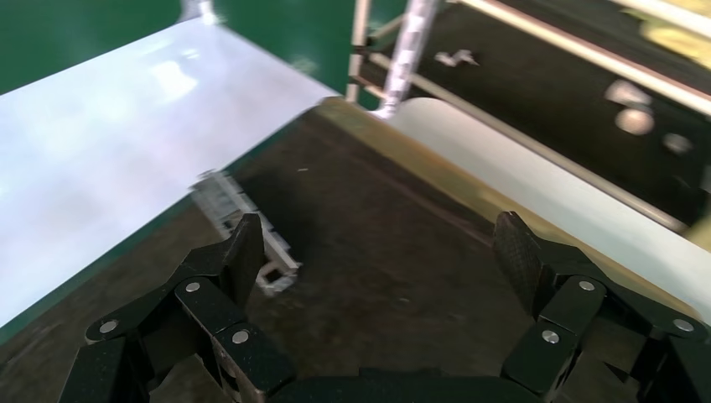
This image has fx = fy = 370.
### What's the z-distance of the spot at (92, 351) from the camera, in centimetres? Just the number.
8.1

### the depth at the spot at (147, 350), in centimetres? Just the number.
9.4

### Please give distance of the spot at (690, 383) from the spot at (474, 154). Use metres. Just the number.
0.380

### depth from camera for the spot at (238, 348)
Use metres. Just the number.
0.080

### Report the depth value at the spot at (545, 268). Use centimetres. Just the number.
11.7

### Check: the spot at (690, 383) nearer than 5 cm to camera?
no

